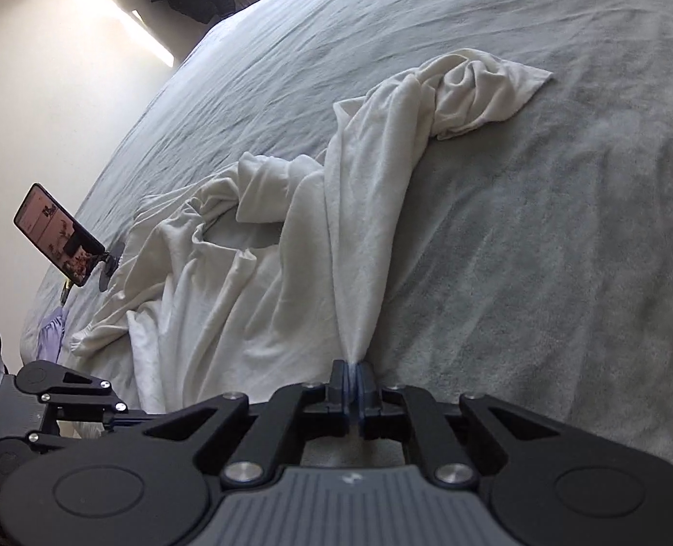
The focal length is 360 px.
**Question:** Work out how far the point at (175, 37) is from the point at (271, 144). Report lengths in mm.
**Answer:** 2480

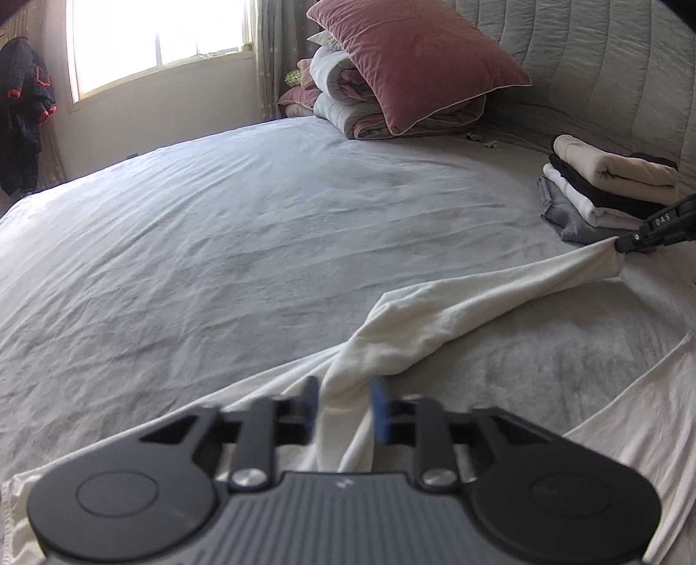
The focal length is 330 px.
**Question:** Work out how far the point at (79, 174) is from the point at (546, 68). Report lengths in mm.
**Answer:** 2816

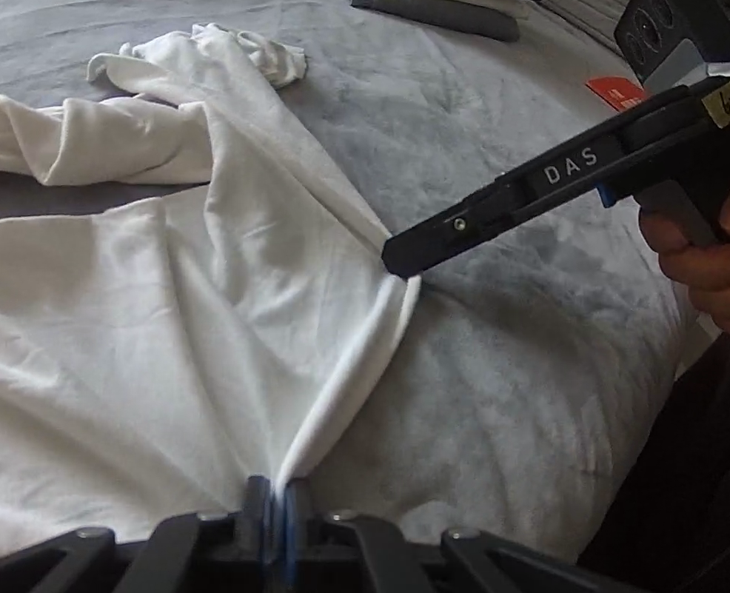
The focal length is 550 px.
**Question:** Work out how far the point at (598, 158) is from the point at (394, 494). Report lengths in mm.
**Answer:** 136

